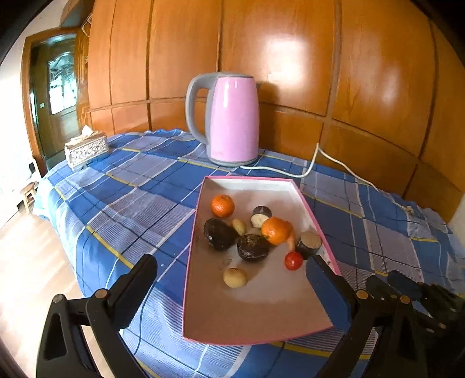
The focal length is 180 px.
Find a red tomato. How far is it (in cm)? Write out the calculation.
Pixel: (293, 260)
Edge pixels: (288, 270), (297, 252)
Span in the image = sqrt((297 - 288)**2 + (270 - 252)**2) = 20 px
Actual span ~ 2.5 cm
Depth = focal length * actual span / span in the image = 180 * 2.5 / 20 = 22.5 cm
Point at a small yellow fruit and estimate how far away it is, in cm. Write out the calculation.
Pixel: (235, 277)
Edge pixels: (223, 279), (247, 276)
Span in the image = sqrt((247 - 223)**2 + (279 - 276)**2) = 24 px
Actual span ~ 2.8 cm
Depth = focal length * actual span / span in the image = 180 * 2.8 / 24 = 21.0 cm
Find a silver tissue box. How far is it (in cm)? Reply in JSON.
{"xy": [86, 147], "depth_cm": 45.2}
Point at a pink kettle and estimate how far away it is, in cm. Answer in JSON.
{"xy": [232, 119], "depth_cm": 39.6}
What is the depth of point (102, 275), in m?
0.204
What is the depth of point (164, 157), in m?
0.511
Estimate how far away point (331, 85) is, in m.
0.389
